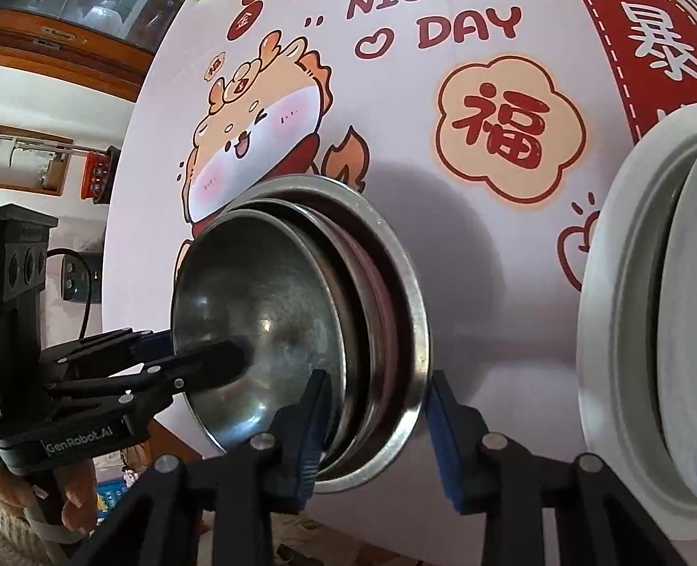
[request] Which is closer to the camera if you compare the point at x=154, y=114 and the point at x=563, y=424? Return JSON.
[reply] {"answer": "point at x=563, y=424"}
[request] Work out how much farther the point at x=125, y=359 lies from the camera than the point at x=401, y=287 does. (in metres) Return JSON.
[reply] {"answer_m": 0.055}
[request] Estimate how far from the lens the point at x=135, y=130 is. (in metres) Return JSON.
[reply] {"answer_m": 0.412}
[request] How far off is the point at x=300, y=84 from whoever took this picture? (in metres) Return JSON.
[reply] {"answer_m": 0.217}
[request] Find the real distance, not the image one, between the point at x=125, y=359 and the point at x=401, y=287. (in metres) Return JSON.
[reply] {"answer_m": 0.176}
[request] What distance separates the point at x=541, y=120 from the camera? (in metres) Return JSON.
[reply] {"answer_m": 0.132}
